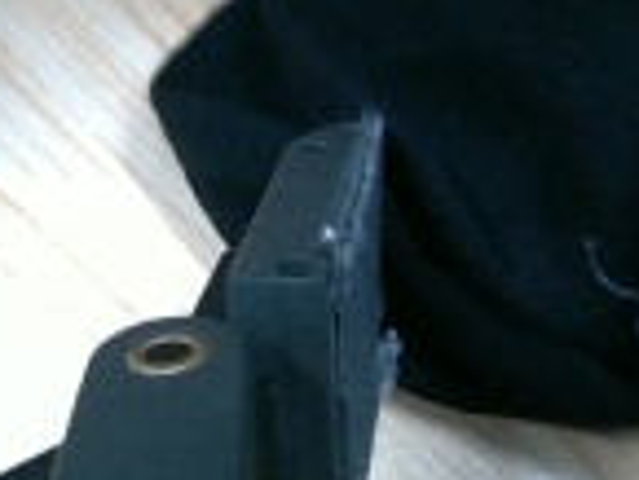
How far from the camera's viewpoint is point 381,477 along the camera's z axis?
4.22 inches

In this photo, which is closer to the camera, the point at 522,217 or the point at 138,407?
the point at 138,407

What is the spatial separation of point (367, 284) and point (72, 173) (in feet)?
0.20

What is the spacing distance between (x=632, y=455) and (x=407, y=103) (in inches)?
1.82

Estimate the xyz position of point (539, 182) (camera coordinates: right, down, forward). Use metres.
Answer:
(0.024, -0.006, 0.103)

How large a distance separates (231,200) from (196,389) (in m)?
0.05

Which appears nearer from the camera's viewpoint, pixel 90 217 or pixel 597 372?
pixel 597 372

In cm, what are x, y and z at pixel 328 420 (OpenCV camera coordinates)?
(0.1, 1.3, 7.1)

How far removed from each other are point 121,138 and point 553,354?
6.7cm

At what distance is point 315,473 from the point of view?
0.236 ft

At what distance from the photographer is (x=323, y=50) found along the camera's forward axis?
116 millimetres

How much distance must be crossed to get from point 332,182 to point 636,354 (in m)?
0.04

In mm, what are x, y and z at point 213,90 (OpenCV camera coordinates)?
(-13, -19, 119)

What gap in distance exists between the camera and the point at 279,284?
69mm

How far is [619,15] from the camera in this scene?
4.49 inches

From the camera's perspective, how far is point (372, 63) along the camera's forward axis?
4.48 inches

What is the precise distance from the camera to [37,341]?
12.1cm

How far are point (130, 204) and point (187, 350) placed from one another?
2.46 inches

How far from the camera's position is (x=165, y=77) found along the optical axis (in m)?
0.13

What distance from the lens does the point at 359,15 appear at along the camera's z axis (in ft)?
0.39

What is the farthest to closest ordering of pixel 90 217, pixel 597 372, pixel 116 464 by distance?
pixel 90 217 → pixel 597 372 → pixel 116 464

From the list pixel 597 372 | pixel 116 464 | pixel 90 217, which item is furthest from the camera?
pixel 90 217
